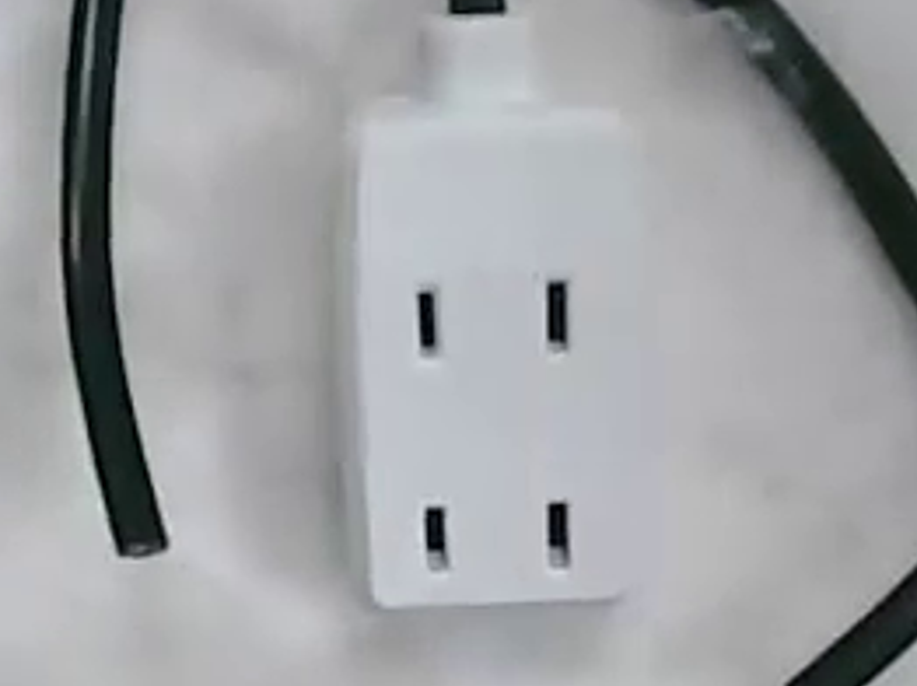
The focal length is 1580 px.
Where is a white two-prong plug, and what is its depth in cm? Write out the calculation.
Pixel: (498, 488)
Endpoints: (479, 19), (501, 600)
Size in the image = sqrt((501 - 479)^2 + (600 - 19)^2) = 581 px
Actual size ≈ 6.0 cm
Distance = focal length * actual size / size in the image = 1580 * 6.0 / 581 = 16.3 cm
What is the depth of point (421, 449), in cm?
16.7
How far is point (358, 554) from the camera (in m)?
0.17
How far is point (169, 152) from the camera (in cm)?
16.6
